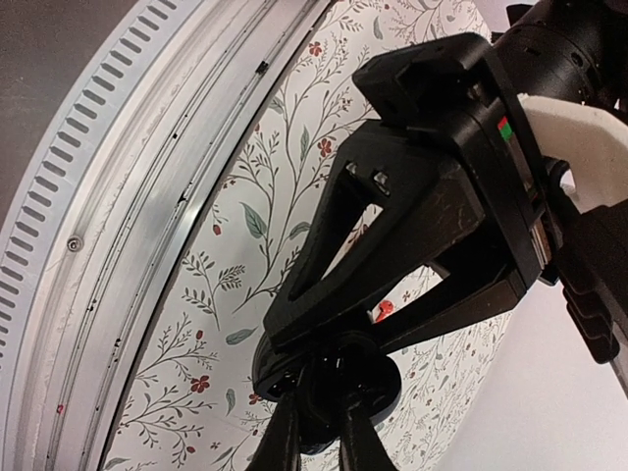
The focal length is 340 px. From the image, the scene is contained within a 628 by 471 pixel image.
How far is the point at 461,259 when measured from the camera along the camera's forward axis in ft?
0.344

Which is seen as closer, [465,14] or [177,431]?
[177,431]

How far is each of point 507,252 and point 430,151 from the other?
0.041 meters

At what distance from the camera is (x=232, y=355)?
274 mm

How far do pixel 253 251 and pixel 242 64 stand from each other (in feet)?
0.499

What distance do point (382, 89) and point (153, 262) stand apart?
0.200 metres

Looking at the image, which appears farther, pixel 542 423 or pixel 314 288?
pixel 542 423

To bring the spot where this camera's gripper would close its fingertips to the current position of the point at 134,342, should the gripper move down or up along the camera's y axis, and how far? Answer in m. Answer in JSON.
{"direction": "down", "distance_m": 0.031}

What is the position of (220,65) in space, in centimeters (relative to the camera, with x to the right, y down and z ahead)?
(-7.2, -12.8, 22.6)

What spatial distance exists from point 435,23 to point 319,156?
267mm

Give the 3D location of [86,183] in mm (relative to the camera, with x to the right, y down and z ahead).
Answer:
(-153, -34, 187)

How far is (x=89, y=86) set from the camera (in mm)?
175

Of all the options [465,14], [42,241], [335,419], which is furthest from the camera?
[465,14]

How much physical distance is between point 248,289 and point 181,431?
151 millimetres

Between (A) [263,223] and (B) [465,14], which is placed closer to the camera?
(A) [263,223]

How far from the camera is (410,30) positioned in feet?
1.101

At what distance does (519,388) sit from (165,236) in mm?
762

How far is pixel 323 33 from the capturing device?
0.272 metres

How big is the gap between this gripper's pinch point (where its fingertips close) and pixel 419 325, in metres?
0.040

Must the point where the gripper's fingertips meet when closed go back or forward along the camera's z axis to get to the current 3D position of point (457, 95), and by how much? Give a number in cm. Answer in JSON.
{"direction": "back", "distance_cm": 1.8}

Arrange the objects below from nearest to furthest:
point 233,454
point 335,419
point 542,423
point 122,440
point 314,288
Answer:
point 335,419
point 314,288
point 122,440
point 233,454
point 542,423

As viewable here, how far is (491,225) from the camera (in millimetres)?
87

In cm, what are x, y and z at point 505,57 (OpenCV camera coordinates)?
(7.0, -6.4, 9.7)

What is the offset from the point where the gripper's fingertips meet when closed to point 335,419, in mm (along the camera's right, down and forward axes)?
(4, -3, -15)

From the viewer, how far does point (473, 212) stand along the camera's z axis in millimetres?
79

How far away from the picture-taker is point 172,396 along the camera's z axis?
24.5 cm

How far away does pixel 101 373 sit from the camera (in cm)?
20.7
